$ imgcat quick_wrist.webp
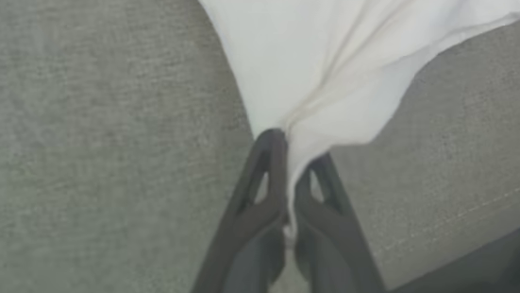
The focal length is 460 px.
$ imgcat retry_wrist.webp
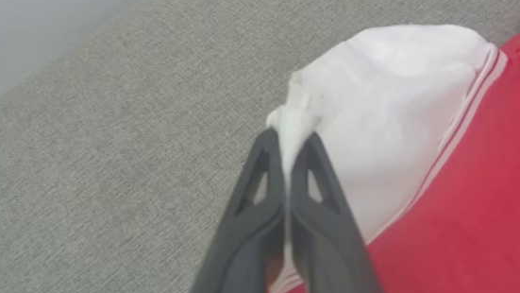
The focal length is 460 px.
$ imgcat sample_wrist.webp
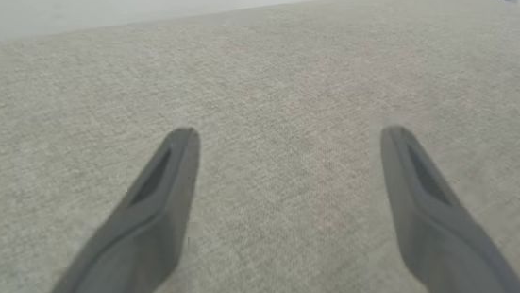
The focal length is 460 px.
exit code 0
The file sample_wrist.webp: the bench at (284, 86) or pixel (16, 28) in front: The bench at (284, 86).
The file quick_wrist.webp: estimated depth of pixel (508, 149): 8.0 inches.
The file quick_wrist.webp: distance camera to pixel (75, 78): 6.2 inches.
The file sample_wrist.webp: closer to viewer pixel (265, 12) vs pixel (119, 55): Pixel (119, 55).
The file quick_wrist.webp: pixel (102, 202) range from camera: 6.3 inches.
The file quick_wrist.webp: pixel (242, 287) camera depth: 2.8 inches.
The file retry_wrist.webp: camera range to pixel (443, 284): 8.0 inches.
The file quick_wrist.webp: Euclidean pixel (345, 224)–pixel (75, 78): 4.5 inches.
